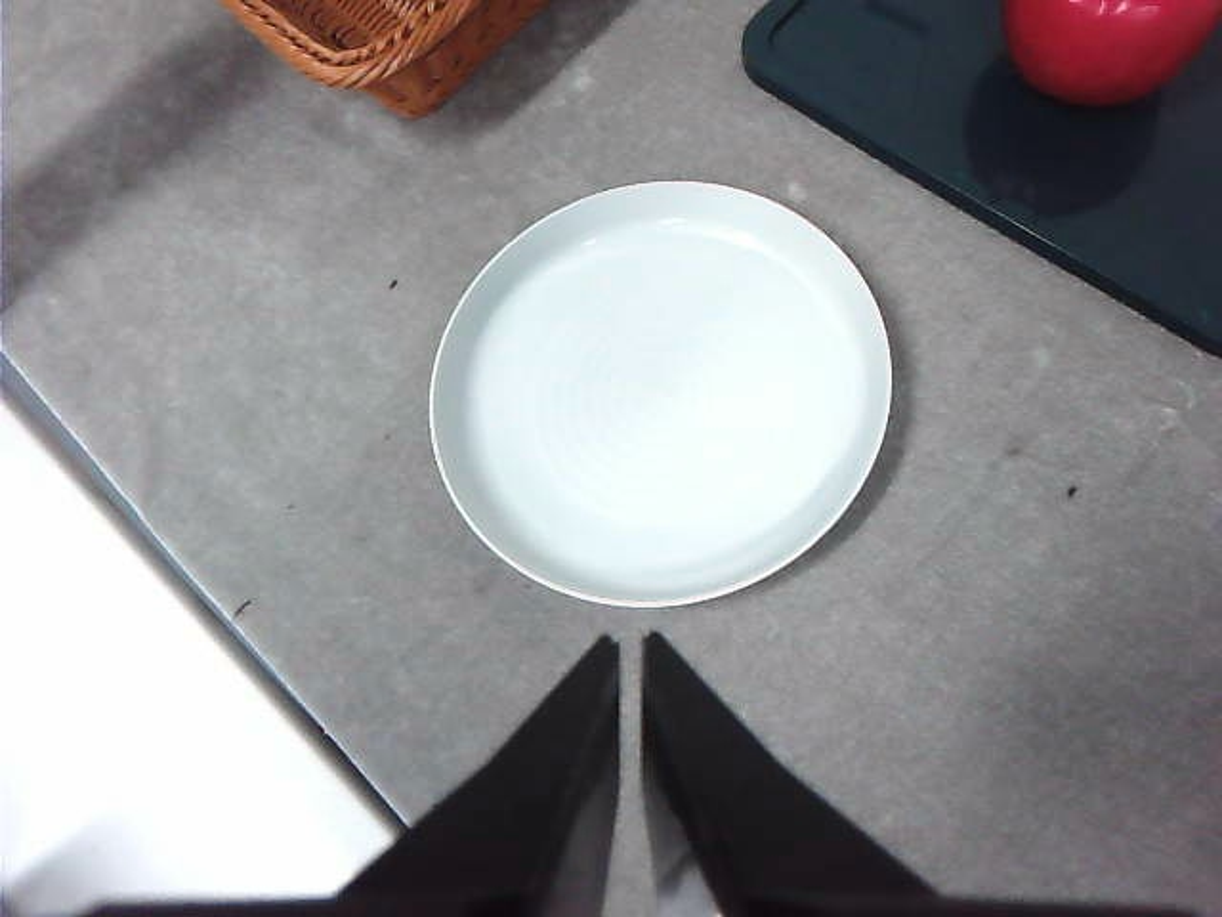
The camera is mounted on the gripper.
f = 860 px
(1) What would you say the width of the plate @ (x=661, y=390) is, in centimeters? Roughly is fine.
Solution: 19 cm
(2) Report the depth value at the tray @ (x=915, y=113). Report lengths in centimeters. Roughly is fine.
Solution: 38 cm
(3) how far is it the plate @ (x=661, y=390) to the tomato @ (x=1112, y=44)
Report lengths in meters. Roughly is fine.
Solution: 0.21 m
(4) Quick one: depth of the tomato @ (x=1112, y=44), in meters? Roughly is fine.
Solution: 0.32 m
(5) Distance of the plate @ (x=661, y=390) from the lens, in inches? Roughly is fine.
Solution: 14 in
